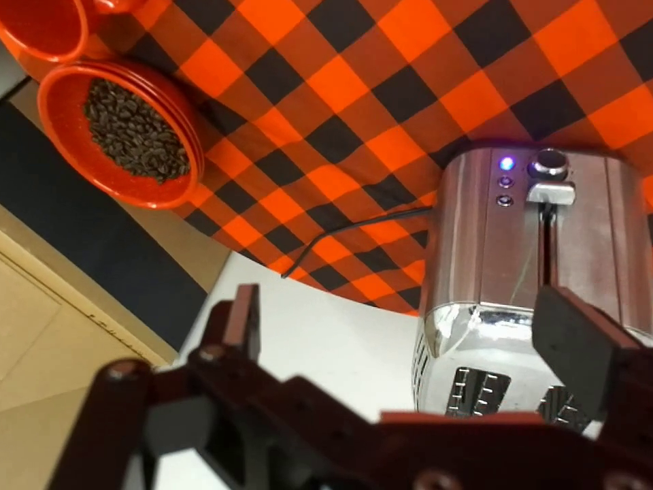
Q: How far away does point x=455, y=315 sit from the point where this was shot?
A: 33 cm
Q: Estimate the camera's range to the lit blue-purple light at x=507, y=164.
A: 39 cm
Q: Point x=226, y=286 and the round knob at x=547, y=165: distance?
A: 79 cm
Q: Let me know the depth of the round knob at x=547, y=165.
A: 37 cm
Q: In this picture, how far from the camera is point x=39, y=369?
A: 81 cm
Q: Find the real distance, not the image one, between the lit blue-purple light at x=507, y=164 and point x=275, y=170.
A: 23 cm
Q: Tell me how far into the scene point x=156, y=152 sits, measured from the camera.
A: 47 cm
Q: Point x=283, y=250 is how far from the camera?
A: 61 cm
